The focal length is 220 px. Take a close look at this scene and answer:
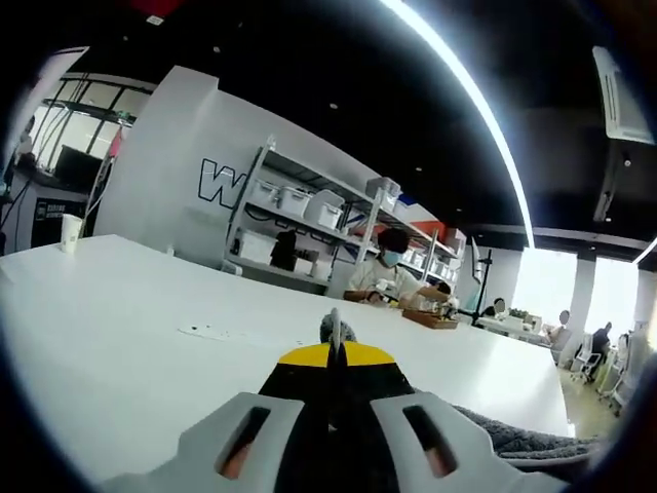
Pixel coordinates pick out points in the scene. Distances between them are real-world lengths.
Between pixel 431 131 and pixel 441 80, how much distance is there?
2.666 feet

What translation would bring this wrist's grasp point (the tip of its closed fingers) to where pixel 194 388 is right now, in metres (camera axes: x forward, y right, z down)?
(0.050, -0.158, 0.116)

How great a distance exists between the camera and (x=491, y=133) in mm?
1462

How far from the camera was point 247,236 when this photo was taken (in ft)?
6.889

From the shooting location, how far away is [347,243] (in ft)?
10.052

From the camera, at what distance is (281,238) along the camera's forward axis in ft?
8.207

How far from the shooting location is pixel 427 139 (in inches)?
93.79

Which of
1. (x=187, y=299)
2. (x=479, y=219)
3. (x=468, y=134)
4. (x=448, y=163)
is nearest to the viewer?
(x=187, y=299)

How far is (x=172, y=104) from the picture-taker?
1.567 metres

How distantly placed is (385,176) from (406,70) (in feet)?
6.750

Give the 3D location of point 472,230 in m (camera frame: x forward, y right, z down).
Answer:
(4.550, 3.470, -0.392)

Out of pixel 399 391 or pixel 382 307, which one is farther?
pixel 382 307

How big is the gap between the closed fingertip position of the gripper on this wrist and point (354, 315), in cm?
82.4

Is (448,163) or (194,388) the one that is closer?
(194,388)

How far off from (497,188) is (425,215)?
5.683 ft

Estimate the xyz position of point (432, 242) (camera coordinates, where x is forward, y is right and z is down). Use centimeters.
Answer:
(342.0, 170.8, -6.0)

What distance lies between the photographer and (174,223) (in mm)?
1965

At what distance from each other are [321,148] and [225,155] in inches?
53.47

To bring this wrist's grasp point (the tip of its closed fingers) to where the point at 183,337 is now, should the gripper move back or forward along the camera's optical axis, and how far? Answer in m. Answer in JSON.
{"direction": "forward", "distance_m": 0.145}

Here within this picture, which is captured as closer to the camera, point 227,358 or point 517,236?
point 227,358

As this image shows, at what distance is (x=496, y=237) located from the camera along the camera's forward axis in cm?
440.3

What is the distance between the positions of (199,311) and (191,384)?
24.8cm

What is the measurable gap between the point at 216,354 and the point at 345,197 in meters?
2.742

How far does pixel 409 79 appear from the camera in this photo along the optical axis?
159.7 cm

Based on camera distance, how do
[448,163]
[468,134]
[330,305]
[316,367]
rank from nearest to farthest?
[316,367], [330,305], [468,134], [448,163]

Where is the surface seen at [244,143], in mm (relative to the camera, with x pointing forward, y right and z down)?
(2314, -1078, -1273)

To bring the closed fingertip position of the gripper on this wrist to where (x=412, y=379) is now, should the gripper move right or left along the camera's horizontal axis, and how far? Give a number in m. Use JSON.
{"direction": "right", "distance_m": 0.173}
